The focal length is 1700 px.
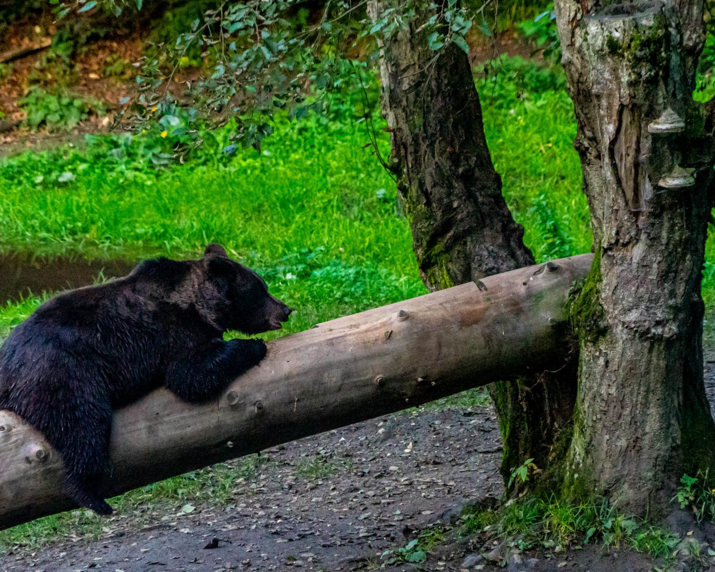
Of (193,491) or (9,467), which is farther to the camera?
(193,491)

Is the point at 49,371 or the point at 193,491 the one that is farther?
the point at 193,491

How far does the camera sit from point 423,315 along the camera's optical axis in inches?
287

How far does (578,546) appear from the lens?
7223 millimetres

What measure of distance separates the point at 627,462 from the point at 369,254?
10195 mm

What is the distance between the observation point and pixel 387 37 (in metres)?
7.86

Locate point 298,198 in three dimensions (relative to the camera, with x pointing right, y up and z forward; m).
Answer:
(-0.70, 1.03, 20.00)

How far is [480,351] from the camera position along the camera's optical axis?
7.30 metres

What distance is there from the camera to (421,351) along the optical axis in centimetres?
715

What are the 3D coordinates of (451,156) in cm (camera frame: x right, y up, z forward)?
(49, 68, 889)

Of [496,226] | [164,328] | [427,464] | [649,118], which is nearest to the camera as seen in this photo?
[649,118]

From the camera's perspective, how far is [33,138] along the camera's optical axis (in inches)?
1025

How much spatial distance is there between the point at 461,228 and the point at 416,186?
0.36 m

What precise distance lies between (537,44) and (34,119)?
25.7 feet

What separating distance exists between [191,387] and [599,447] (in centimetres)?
176

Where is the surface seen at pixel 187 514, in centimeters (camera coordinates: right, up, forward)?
(-104, -140, 1041)

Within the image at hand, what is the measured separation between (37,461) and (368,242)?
11230 mm

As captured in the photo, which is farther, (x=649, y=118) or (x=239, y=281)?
(x=239, y=281)

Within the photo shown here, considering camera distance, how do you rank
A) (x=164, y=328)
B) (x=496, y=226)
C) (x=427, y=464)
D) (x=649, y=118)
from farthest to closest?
(x=427, y=464), (x=496, y=226), (x=164, y=328), (x=649, y=118)

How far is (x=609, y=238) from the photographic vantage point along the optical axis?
6859mm

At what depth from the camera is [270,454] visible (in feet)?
39.1

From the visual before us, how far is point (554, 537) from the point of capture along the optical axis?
7.37m

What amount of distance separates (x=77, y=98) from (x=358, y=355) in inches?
822
